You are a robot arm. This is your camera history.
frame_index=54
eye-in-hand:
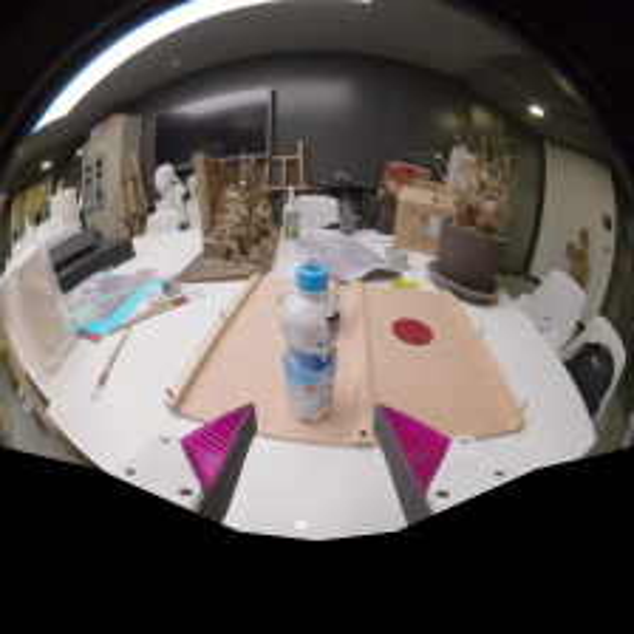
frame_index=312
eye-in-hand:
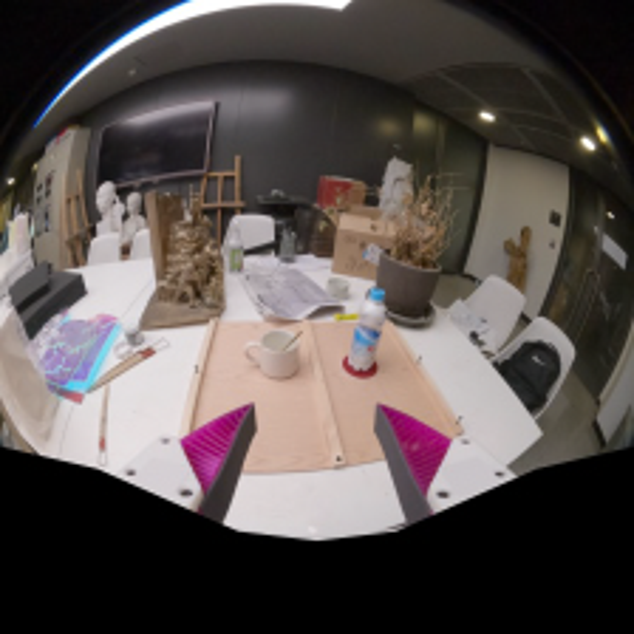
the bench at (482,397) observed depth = 0.532 m
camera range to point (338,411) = 0.480 m
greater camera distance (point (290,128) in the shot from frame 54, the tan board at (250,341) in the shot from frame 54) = point (290,128) in the shot from frame 54
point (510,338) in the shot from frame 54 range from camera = 0.483 m
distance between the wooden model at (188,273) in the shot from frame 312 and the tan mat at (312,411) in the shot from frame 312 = 0.524 m
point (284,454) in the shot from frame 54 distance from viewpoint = 0.271 m
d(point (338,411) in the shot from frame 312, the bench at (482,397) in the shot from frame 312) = 0.408 m
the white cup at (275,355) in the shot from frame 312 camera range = 0.503 m
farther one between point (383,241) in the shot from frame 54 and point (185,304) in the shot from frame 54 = point (383,241) in the shot from frame 54
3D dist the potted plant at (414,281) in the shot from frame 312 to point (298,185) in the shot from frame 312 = 2.138 m
